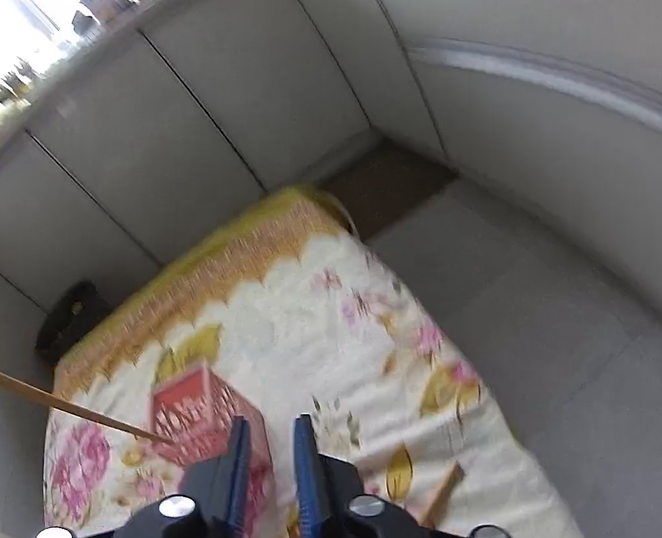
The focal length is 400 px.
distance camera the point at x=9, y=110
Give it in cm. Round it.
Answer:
98 centimeters
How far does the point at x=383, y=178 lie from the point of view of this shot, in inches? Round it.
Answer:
47 inches
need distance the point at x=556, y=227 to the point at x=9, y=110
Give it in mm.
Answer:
1628 millimeters
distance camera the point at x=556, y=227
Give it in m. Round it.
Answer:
0.74 meters
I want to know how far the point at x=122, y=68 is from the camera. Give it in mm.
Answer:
862 millimeters
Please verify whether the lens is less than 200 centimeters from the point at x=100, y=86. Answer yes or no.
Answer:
yes
